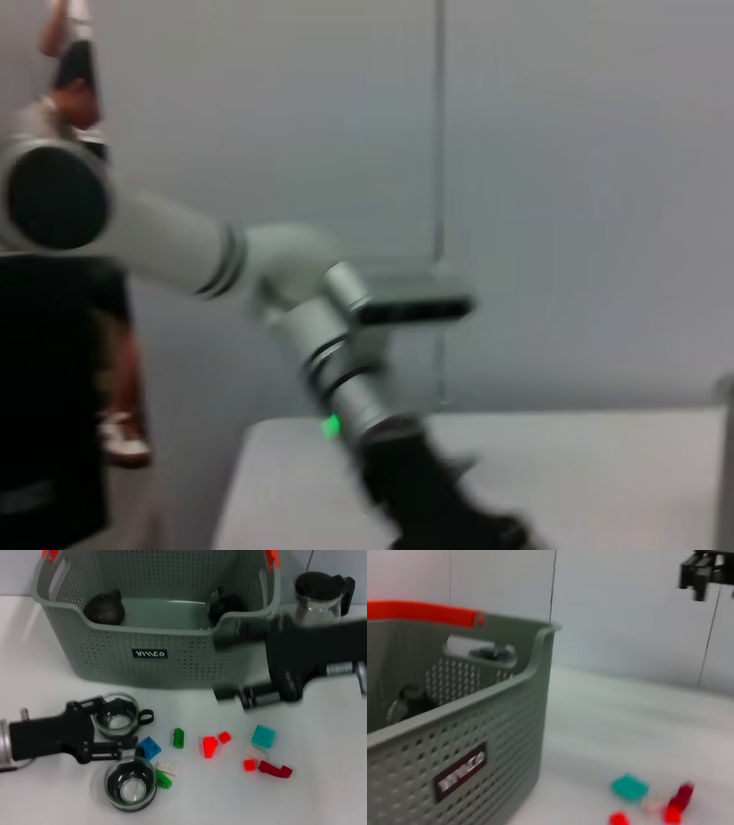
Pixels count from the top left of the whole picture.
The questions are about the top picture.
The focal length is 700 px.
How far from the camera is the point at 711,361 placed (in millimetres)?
819

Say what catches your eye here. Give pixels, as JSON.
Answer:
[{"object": "person", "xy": [78, 100]}]

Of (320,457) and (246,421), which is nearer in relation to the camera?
(320,457)

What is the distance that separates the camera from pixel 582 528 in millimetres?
577

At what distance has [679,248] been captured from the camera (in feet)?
2.561

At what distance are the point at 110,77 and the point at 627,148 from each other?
0.560 metres

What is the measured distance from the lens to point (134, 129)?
77.5 centimetres

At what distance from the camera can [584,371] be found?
834 mm

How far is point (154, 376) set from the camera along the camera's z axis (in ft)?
2.843

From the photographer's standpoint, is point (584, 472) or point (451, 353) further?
point (451, 353)

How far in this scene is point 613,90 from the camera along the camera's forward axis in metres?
0.736

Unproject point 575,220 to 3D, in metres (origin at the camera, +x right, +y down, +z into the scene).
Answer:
(0.232, -0.061, 0.778)

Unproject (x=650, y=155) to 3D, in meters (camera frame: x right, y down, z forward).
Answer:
(0.304, -0.128, 0.753)

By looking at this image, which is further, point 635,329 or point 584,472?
point 635,329

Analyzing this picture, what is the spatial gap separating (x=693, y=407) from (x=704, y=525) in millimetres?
293

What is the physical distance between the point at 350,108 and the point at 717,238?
42.8 cm

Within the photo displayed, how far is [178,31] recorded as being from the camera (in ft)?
2.434

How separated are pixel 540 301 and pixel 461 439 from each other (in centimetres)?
19.5
